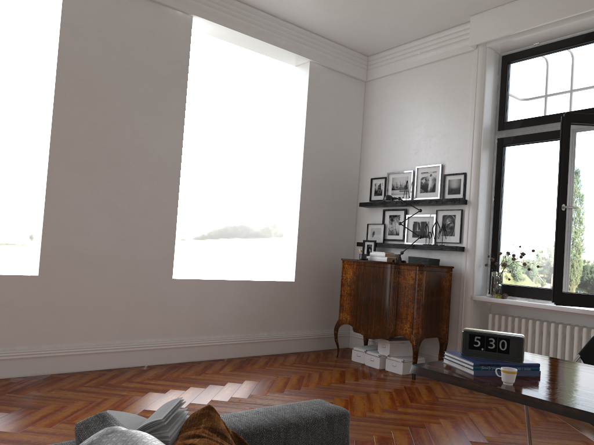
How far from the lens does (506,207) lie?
5661mm

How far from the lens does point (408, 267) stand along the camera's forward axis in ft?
18.0

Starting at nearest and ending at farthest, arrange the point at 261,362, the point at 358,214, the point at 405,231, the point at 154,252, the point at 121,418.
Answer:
the point at 121,418
the point at 154,252
the point at 261,362
the point at 405,231
the point at 358,214

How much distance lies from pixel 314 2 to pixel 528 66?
2433mm

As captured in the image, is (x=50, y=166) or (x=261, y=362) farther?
(x=261, y=362)

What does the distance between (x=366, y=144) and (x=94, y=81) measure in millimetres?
3588

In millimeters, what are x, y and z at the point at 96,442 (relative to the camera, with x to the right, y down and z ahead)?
(-452, 471, 1157)

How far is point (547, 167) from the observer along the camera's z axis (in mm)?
5346

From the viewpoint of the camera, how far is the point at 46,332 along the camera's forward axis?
458 cm

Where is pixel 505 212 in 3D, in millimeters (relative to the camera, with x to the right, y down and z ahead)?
(2298, -229, 5668)

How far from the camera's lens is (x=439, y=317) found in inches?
220

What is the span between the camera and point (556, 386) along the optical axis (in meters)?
2.18

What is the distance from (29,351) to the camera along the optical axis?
4.48m

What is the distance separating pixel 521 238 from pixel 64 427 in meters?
4.63

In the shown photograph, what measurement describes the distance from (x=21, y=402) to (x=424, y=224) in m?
4.45

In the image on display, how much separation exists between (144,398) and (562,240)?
385cm

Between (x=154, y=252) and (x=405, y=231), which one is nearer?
(x=154, y=252)

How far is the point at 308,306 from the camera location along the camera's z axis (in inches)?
257

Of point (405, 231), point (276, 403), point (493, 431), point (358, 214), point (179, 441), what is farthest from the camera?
point (358, 214)

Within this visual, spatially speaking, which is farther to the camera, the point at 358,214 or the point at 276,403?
the point at 358,214

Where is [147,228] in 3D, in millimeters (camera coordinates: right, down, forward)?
(-1499, -52, 5161)

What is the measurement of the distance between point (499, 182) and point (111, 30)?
4.32 meters

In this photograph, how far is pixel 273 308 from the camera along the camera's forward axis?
6171 millimetres
